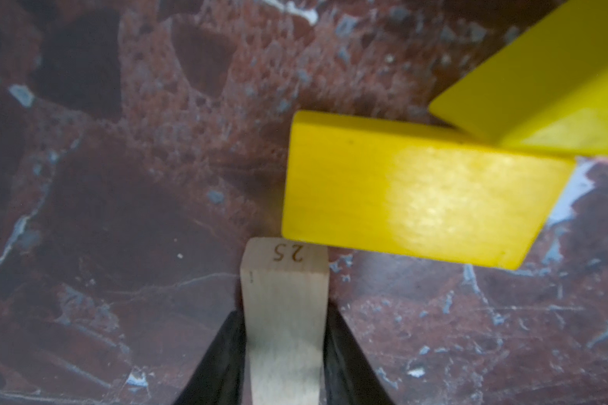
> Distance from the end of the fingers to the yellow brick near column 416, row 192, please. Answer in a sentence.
I estimate 2.6 in.
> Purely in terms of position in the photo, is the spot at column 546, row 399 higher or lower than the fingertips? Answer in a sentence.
In the photo, the spot at column 546, row 399 appears lower than the fingertips.
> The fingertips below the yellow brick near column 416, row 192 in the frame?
Yes.
